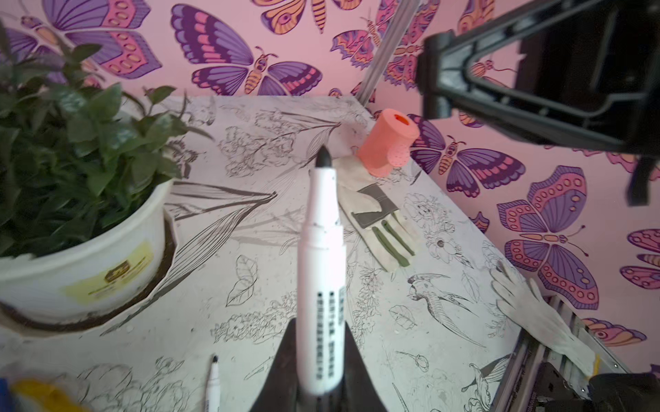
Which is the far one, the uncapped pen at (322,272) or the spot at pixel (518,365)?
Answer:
The spot at pixel (518,365)
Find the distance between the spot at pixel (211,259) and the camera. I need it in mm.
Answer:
311 mm
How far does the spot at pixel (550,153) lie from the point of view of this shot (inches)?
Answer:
19.4 in
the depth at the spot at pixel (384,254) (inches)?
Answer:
16.6 in
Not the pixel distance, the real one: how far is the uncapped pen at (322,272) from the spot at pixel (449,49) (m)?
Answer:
0.102 m
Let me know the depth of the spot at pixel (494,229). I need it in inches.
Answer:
23.9 in
